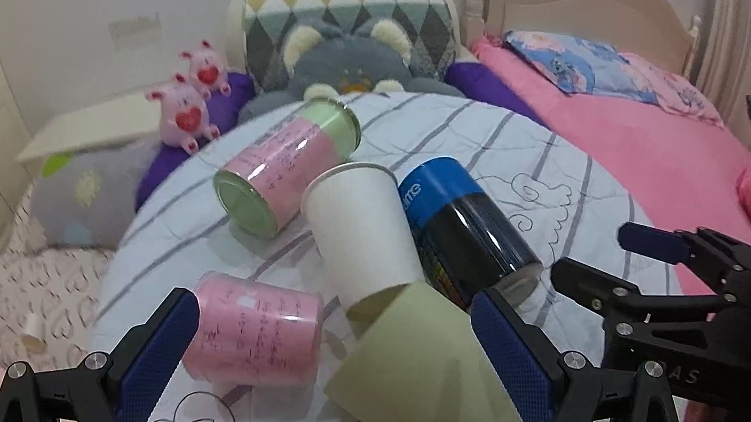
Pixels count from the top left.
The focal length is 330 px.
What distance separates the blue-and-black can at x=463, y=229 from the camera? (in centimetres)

Somewhere near 19.0 cm.

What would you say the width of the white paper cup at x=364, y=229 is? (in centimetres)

5.9 cm wide.

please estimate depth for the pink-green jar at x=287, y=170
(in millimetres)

It's 242 mm away.

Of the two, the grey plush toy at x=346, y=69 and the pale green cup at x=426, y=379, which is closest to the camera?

The pale green cup is closer.

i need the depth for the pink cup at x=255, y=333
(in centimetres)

14.5 cm from the camera.

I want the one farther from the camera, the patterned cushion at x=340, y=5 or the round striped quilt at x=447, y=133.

The more distant is the patterned cushion.

